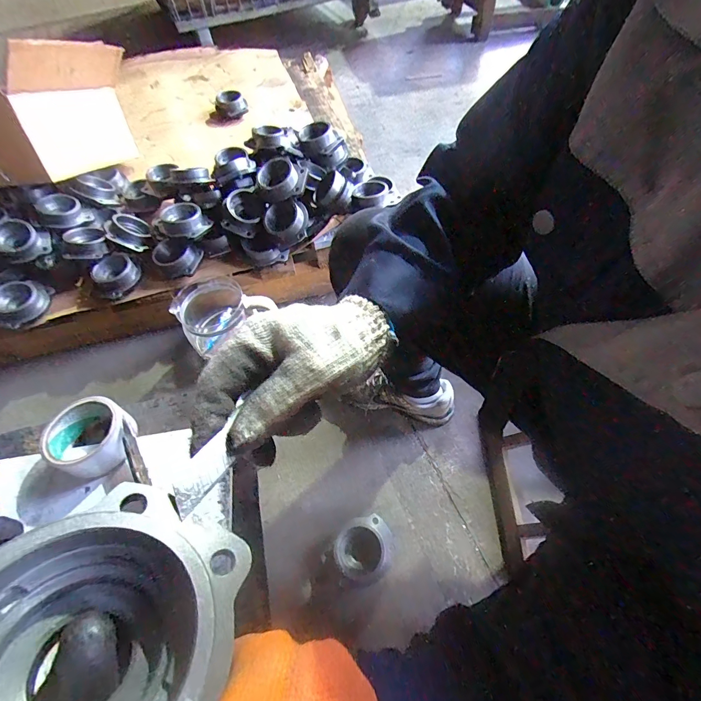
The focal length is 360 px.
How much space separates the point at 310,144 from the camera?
878 millimetres

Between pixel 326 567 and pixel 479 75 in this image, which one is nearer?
pixel 326 567

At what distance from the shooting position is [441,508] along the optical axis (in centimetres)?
67.0

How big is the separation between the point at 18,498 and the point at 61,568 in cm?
42.1

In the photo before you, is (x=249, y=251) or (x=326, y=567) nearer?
(x=326, y=567)

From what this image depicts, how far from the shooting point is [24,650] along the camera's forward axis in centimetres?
13.2

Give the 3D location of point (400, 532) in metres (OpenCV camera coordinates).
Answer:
(0.089, 0.324, 0.641)

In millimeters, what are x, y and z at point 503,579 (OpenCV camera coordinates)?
(257, 384, 603)

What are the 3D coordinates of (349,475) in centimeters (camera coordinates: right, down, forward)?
(-0.3, 24.7, 70.7)

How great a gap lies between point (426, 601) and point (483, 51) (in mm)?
2442

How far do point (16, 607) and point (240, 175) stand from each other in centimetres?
84.9

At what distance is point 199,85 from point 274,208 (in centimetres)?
110.4

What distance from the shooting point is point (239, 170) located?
2.648 ft

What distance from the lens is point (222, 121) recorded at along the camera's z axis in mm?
1223

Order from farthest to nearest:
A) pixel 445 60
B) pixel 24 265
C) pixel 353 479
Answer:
pixel 445 60 > pixel 24 265 > pixel 353 479

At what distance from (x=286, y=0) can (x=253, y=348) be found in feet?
7.849

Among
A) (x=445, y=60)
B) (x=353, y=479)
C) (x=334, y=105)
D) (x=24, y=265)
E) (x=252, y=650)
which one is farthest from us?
(x=445, y=60)

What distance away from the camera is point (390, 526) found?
64.5 centimetres

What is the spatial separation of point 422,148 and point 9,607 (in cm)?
157.6

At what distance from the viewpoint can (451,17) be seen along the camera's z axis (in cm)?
207.8

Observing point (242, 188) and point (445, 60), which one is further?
point (445, 60)

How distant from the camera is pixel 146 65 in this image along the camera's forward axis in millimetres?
1374

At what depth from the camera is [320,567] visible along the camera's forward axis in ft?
1.993
